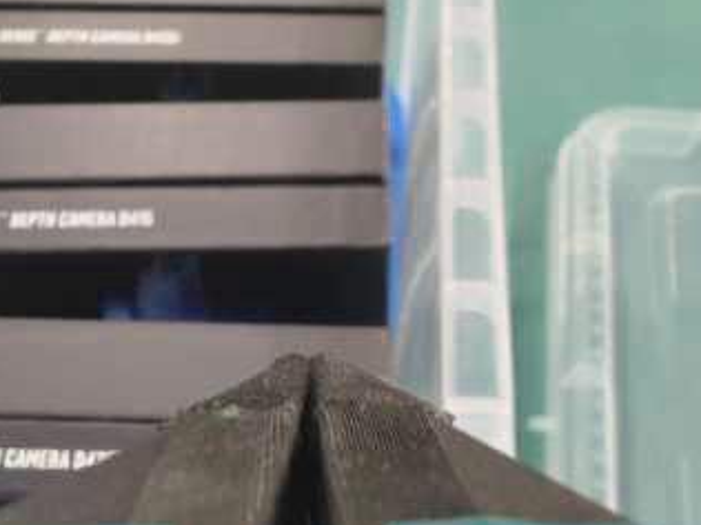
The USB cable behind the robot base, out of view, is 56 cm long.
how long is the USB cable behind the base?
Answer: 56 cm
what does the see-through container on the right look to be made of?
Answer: It looks like clear plastic.
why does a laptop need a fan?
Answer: It moves hot air away from the processor so it doesn't overheat.
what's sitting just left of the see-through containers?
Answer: grey depth camera boxes
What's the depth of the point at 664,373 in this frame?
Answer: ~46.4 cm
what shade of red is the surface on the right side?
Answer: not red, it's green
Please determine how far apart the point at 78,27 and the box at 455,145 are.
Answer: ~14.7 cm
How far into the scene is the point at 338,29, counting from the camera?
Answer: ~41.4 cm
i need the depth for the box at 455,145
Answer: ~31.7 cm
